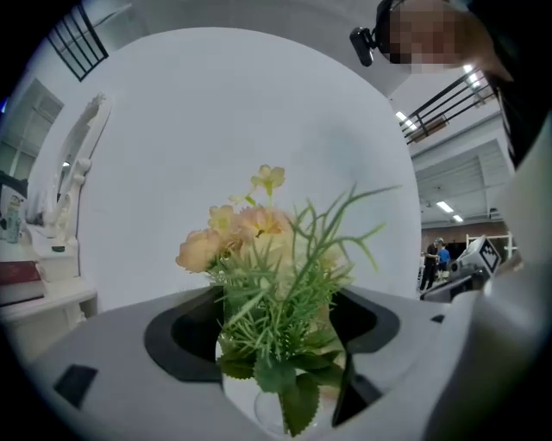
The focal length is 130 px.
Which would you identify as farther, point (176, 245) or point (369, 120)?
point (369, 120)

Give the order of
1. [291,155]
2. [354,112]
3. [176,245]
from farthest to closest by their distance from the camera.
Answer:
[354,112]
[291,155]
[176,245]

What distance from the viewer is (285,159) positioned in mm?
324

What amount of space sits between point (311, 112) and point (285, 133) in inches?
6.28

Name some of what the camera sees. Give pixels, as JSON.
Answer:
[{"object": "stems", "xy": [276, 323]}]

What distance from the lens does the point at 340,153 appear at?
0.36m

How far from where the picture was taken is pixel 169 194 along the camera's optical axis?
0.26 meters

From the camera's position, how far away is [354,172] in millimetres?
365

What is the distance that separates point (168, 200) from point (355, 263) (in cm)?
51.5

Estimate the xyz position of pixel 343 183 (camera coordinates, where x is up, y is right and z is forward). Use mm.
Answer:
(111, 190, 350)

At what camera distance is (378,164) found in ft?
1.30

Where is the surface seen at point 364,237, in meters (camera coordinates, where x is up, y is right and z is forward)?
(-0.047, 0.253, 0.343)

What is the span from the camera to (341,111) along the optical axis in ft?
1.30

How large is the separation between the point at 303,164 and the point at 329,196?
115 mm

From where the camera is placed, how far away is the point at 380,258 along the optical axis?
1.151ft

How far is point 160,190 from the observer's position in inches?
9.96

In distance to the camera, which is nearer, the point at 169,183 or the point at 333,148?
the point at 169,183

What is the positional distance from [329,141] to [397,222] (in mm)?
382
